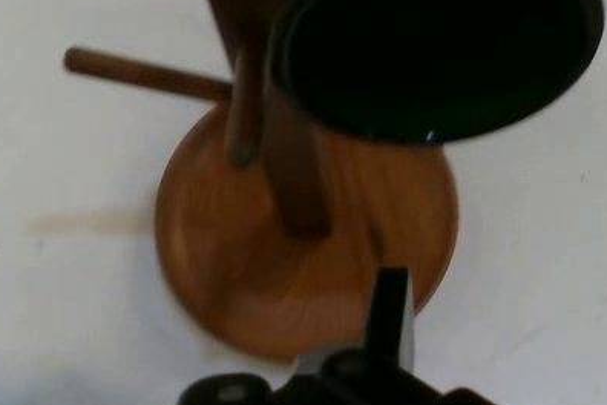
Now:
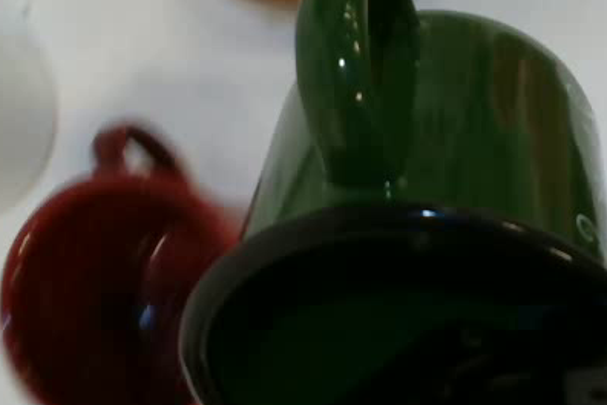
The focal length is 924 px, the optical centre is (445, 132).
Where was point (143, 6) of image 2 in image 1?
[97, 301]
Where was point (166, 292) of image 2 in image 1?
out of view
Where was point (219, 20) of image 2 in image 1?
[166, 341]
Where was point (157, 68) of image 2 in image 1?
[86, 368]
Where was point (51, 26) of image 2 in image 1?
out of view
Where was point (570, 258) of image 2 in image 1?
moved
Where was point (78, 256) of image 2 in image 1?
out of view
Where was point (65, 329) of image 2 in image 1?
out of view
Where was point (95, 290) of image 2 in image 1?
out of view
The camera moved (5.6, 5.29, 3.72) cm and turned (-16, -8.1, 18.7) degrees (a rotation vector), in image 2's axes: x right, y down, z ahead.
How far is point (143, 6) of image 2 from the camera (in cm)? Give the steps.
Match in image 1: (97, 301)
Lens distortion: small
With the camera's turn undone = (97, 301) rotated by (16, 8.1, -18.7) degrees = (271, 119)
Shift in x = 271 - 143 = 128 px
Pixels from centre = 271 - 445 = -174 px
Depth = (focal length * move right - pixels from centre * move ahead) / shift = (924 * 5.6 - (-174) * 3.72) / 128 = (5174.4 - (-647.28)) / 128 = 5821.68 / 128 = 45.5 cm
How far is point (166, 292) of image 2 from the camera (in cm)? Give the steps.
Match in image 1: out of view, so can't triangulate
Depth by eye ≈ 41.7 cm
